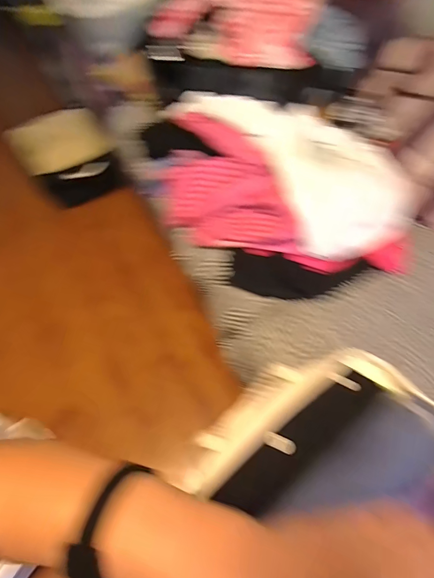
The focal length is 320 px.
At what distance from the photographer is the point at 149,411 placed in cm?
101.7

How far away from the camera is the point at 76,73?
59.95 inches

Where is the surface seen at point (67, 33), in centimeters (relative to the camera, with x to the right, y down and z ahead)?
(-66.5, -113.7, 140.4)

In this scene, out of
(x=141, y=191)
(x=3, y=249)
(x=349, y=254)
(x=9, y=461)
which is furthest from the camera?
(x=3, y=249)

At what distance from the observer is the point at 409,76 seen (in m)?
0.91

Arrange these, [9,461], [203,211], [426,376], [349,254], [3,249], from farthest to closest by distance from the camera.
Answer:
[3,249] > [203,211] > [349,254] > [426,376] > [9,461]

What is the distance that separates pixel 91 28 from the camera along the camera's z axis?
45.89 inches

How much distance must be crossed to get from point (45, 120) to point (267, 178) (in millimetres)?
1401

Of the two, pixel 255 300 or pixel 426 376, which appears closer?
pixel 426 376

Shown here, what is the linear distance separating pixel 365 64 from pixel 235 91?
0.42 metres

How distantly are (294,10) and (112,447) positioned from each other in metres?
1.40

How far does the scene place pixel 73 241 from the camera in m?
1.75

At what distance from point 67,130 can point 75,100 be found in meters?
0.15

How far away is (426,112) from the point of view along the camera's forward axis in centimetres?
87.0

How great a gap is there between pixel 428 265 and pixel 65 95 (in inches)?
69.06

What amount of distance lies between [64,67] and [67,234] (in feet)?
2.61

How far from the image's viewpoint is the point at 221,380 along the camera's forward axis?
103.3cm

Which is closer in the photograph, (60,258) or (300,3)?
(300,3)

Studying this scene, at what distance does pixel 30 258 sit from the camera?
5.476 ft

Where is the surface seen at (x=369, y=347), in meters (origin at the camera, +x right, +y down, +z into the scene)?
(0.324, 0.124, 0.677)

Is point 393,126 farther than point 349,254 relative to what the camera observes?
Yes

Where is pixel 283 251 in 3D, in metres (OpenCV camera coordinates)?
(0.165, -0.095, 0.791)

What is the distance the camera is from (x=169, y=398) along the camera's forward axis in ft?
3.41
